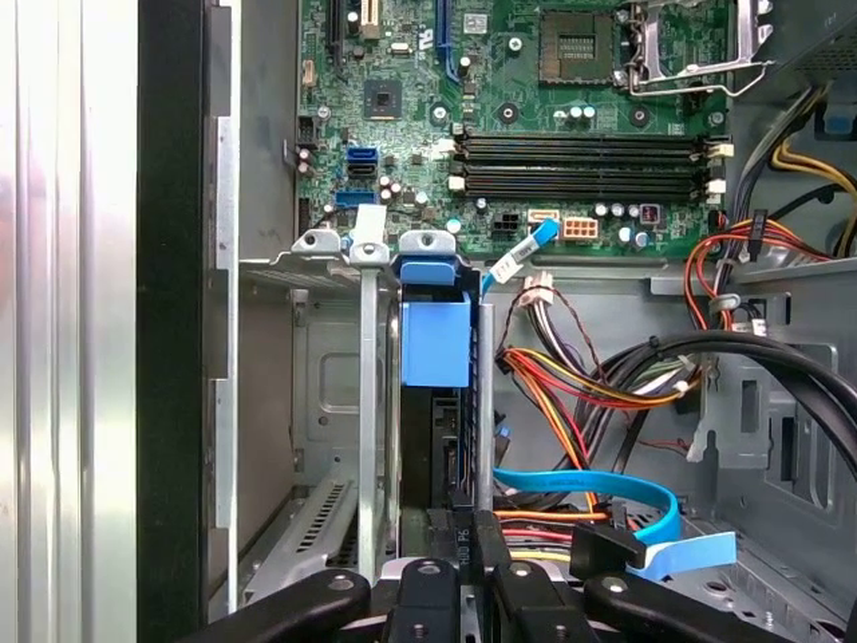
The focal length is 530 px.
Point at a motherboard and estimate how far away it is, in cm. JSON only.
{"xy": [486, 119], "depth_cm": 30.1}
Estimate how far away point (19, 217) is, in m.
0.322
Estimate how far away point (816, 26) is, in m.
0.243
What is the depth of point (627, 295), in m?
0.313
